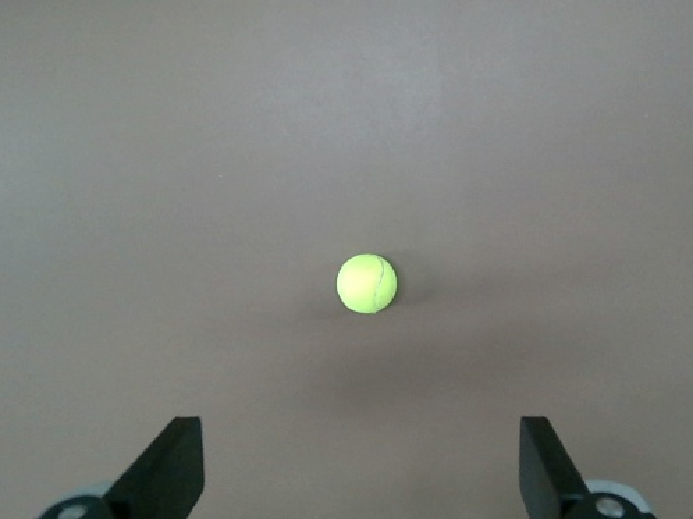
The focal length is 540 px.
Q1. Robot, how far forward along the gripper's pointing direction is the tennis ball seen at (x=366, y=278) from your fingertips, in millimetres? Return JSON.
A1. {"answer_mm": 412}

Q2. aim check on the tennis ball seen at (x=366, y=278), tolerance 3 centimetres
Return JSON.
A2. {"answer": false}

